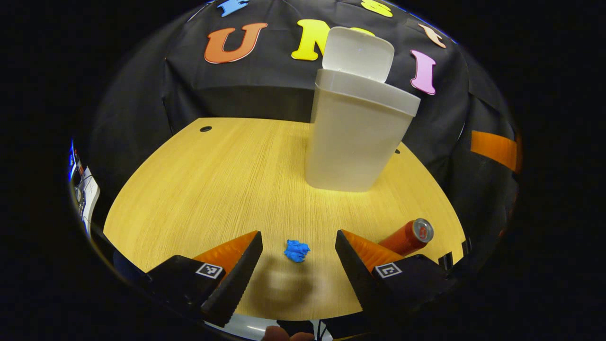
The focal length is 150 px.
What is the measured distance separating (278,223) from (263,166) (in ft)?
0.509

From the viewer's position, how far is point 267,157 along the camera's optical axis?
0.358 m

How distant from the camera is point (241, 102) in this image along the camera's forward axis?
52.6 centimetres

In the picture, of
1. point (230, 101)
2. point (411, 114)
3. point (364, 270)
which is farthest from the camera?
point (230, 101)

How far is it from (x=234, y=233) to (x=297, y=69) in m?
0.605

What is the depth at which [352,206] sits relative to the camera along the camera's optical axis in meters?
0.278

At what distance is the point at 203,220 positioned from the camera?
198 mm

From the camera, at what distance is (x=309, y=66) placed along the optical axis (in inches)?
17.05

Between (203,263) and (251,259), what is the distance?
4.5 cm

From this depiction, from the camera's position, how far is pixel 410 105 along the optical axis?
0.171m

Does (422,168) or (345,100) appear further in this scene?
(422,168)

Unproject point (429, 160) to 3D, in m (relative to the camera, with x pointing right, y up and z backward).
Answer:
(0.758, 0.075, -0.657)

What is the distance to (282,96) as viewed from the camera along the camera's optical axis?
1.701 ft

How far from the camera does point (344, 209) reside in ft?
0.887

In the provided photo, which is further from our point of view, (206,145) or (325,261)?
(206,145)

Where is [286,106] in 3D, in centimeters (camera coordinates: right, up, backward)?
(-6.7, 29.9, -54.9)

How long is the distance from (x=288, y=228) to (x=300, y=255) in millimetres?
56

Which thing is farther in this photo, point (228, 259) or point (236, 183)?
point (236, 183)

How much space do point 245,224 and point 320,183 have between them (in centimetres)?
16.5

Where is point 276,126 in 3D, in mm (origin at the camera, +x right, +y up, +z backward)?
(-94, 186, -516)

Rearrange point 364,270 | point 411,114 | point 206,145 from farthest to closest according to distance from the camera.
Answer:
point 206,145, point 411,114, point 364,270

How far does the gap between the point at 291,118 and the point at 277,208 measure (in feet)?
1.523

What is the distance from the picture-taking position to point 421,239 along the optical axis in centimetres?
12.6
